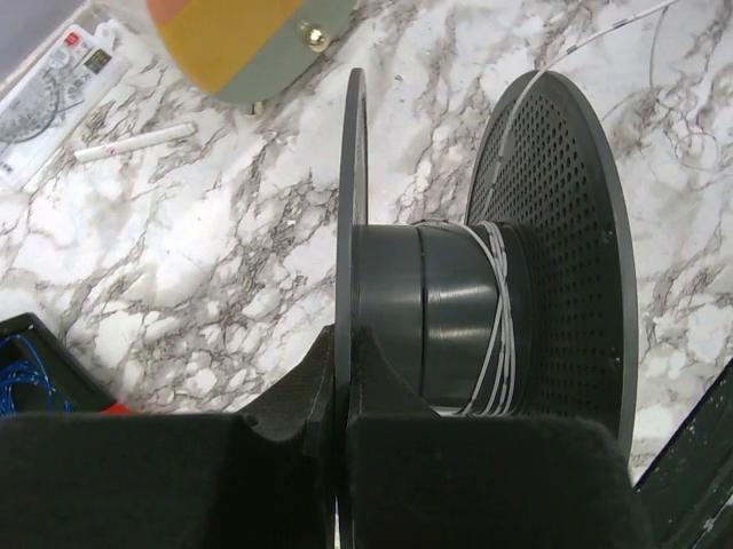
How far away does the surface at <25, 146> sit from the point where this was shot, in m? 0.461
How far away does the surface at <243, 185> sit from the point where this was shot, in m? 0.450
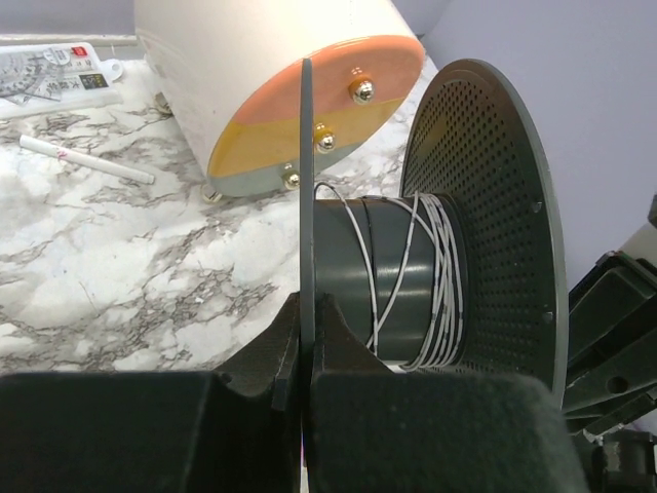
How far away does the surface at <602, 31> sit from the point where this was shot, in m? 0.643
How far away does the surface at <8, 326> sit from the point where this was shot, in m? 0.339
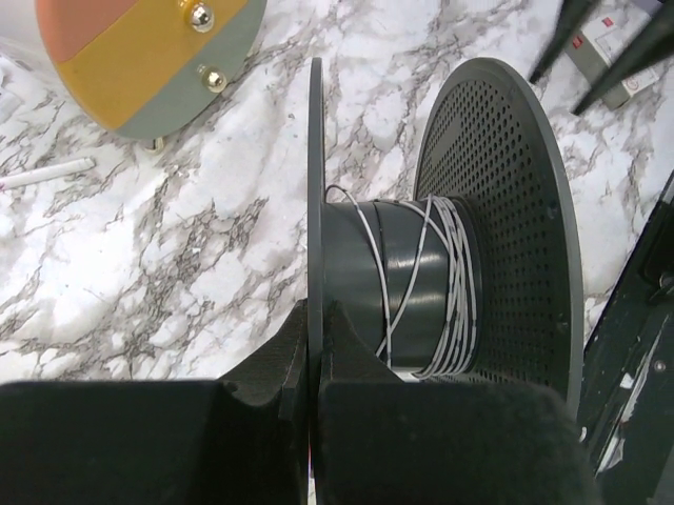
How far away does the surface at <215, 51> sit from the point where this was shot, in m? 0.391
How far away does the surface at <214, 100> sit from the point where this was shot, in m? 0.465
